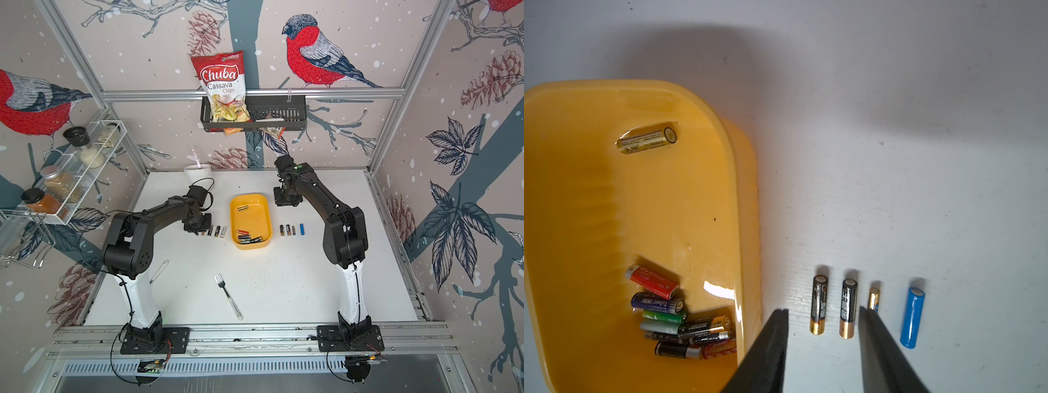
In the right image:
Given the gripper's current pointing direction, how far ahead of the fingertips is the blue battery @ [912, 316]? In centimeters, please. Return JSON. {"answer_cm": 6.6}
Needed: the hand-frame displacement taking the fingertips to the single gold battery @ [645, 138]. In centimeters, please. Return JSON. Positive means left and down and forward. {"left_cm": 15.1, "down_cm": -4.4, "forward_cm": 12.5}
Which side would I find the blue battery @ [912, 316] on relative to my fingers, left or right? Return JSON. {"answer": "right"}
